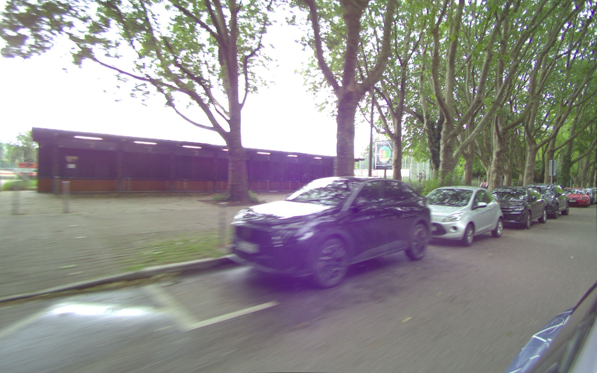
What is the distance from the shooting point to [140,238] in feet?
22.2

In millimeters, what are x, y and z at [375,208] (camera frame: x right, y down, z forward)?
(1382, 411, 5249)

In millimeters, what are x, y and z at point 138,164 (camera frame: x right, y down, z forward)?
(-10142, -1146, 20076)

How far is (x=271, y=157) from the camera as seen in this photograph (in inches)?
986

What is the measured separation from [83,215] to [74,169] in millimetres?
10762

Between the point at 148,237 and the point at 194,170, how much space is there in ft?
53.0

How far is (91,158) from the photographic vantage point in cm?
1841

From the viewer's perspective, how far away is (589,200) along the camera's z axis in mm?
22324

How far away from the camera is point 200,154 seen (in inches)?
834

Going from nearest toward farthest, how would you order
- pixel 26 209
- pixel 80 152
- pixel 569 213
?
pixel 26 209 → pixel 569 213 → pixel 80 152

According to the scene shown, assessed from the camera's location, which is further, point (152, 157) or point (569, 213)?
point (152, 157)

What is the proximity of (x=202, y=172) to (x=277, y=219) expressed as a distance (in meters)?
19.6

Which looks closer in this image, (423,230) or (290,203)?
(290,203)

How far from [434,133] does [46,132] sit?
29.5m

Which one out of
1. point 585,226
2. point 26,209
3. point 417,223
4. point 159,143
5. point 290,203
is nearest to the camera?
point 290,203

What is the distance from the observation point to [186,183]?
22101 millimetres

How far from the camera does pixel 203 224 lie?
8700mm

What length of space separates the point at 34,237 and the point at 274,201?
5.16 metres

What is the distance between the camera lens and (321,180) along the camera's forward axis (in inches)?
244

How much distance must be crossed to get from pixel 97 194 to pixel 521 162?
185 feet

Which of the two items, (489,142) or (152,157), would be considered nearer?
(152,157)

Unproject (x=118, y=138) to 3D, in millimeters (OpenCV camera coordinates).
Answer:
(-10268, -2487, 18020)

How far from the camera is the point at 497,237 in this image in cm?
916
